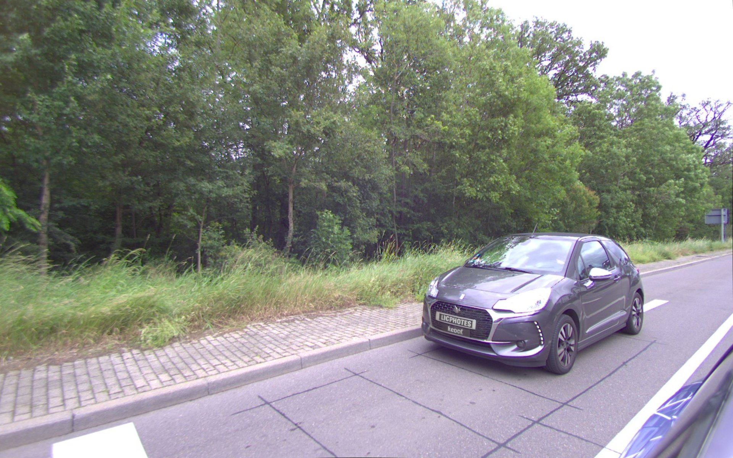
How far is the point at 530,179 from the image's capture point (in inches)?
844

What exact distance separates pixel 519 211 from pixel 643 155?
1938cm

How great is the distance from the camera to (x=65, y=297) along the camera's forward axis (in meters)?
4.90

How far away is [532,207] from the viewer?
65.0 feet

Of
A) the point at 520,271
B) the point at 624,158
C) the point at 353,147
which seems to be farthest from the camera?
the point at 624,158

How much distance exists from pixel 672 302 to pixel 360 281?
653cm

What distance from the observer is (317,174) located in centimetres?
1154

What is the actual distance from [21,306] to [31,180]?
19.3ft

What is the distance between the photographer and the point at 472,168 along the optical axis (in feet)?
57.5

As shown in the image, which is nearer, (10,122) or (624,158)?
(10,122)

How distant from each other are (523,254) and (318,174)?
6.95m

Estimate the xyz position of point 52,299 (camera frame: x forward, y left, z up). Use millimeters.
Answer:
(4866, 3970, -920)

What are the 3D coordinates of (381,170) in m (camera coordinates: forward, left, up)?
(13.54, -0.70, 1.86)

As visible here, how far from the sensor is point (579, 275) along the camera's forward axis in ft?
14.2

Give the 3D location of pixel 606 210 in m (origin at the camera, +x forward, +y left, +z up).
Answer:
(28.16, -18.16, 1.01)

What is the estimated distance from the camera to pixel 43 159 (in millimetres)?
7522

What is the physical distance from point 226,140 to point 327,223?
396 centimetres

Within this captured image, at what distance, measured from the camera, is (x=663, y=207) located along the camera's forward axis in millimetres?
34108

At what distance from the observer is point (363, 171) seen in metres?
12.2

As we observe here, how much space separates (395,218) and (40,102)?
1611 centimetres

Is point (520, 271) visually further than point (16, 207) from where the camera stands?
No

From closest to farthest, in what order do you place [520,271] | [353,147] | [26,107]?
[520,271] → [26,107] → [353,147]

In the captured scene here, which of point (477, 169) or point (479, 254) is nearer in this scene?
point (479, 254)
